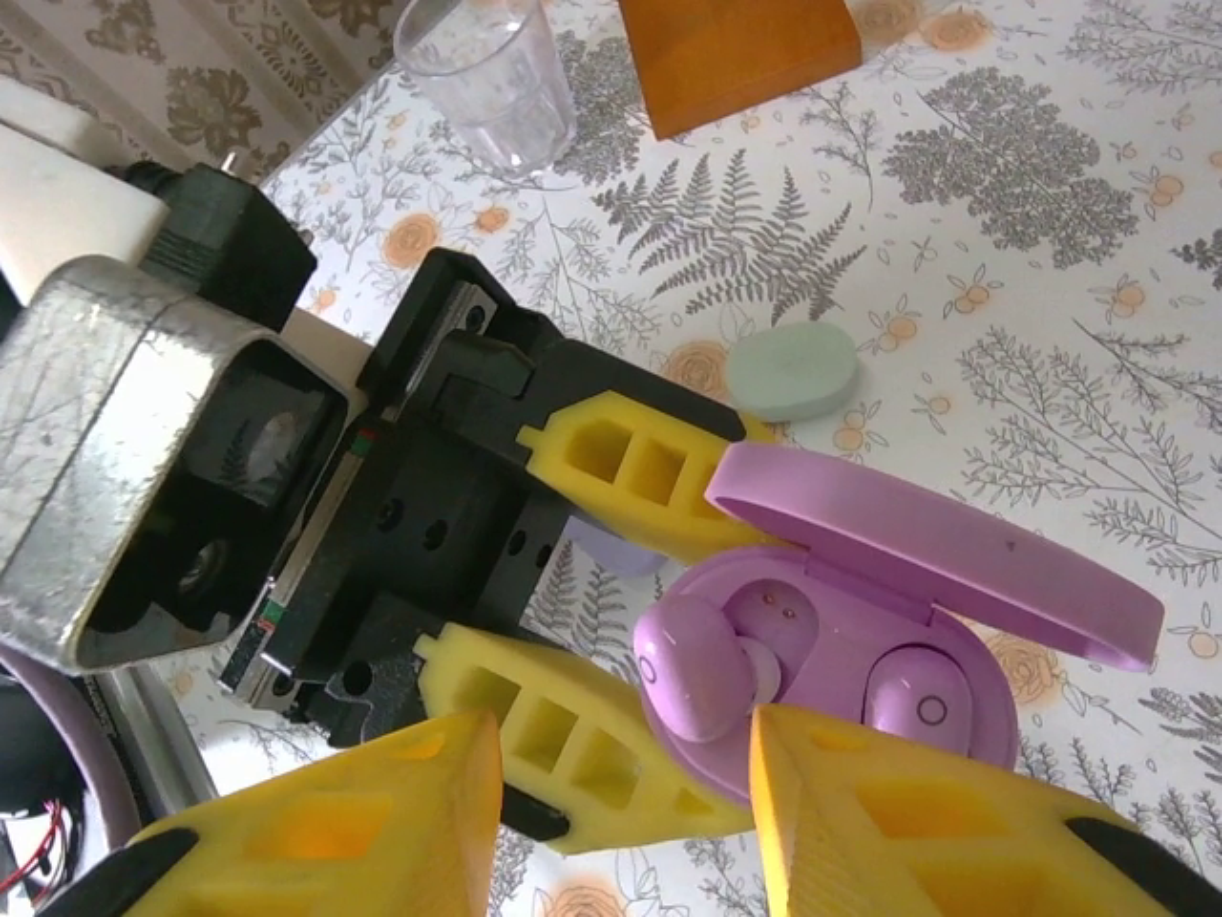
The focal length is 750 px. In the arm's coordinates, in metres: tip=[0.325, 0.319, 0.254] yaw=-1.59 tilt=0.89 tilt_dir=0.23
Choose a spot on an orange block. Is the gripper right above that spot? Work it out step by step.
Orange block: pixel (736, 48)
Where the gripper would land: (670, 749)
Gap right in the image ≈ 0.012 m
Gap up in the image ≈ 0.380 m
Image right, in the arm's axes = (cos(yaw), sin(yaw)) = (cos(-1.59), sin(-1.59)) = (-0.019, -1.000)
Image up, in the arm's axes = (-sin(yaw), cos(yaw)) = (1.000, -0.019)
Move = gap right × image right + gap up × image up = 0.012 × (-0.019, -1.000) + 0.380 × (1.000, -0.019) = (0.380, -0.019) m
Goal = tip + move = (0.325, 0.319) + (0.380, -0.019) = (0.705, 0.300) m
Distance to move = √(0.380² + (-0.019)²) = 0.380 m
Lined up (within 0.02 m)? 0.380 ≥ 0.02, so no
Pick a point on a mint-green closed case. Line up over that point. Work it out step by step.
Mint-green closed case: pixel (793, 369)
Where the gripper would land: (670, 749)
Gap right in the image ≈ 0.021 m
Gap up in the image ≈ 0.164 m
Image right, in the arm's axes = (cos(yaw), sin(yaw)) = (cos(-1.59), sin(-1.59)) = (-0.019, -1.000)
Image up, in the arm's axes = (-sin(yaw), cos(yaw)) = (1.000, -0.019)
Move = gap right × image right + gap up × image up = 0.021 × (-0.019, -1.000) + 0.164 × (1.000, -0.019) = (0.164, -0.024) m
Goal = tip + move = (0.325, 0.319) + (0.164, -0.024) = (0.489, 0.295) m
Distance to move = √(0.164² + (-0.024)²) = 0.166 m
Lined up before the move (within 0.02 m)? 0.166 ≥ 0.02, so no
